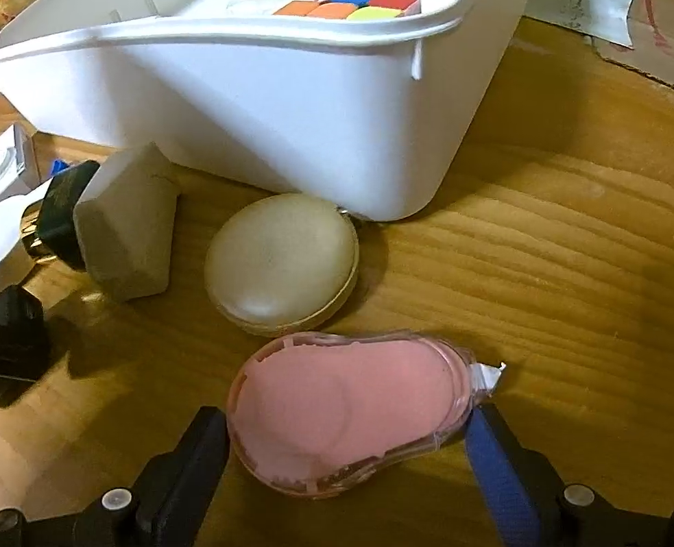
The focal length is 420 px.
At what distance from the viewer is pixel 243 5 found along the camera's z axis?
0.927ft

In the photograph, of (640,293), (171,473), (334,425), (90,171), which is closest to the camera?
(171,473)

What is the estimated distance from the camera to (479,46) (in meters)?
0.128

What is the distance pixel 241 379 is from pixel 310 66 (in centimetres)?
8.7

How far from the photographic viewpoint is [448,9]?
0.078 metres

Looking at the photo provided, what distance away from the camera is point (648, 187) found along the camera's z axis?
15.0 centimetres

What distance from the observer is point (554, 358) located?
0.122 meters

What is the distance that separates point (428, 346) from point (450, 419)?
22 millimetres

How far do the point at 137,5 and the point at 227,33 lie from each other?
0.940ft

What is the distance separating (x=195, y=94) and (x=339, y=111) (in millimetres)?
55

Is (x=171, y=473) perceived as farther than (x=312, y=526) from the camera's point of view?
No

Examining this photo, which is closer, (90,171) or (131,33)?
(131,33)

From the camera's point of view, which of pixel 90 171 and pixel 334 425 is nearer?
pixel 334 425

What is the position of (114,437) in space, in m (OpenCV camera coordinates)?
(-0.081, 0.058, 0.129)

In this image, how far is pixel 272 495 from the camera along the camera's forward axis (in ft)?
0.373

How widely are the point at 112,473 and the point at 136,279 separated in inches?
2.80

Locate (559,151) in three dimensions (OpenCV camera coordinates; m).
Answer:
(0.099, -0.056, 0.165)

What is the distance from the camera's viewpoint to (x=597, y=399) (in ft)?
0.369

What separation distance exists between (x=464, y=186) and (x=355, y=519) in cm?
12.7

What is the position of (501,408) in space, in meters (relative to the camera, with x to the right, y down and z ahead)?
(0.050, 0.041, 0.117)

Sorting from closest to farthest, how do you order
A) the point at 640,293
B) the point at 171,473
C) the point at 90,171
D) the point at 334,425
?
the point at 171,473
the point at 334,425
the point at 640,293
the point at 90,171

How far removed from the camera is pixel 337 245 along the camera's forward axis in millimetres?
137

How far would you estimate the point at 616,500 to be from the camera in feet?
0.313
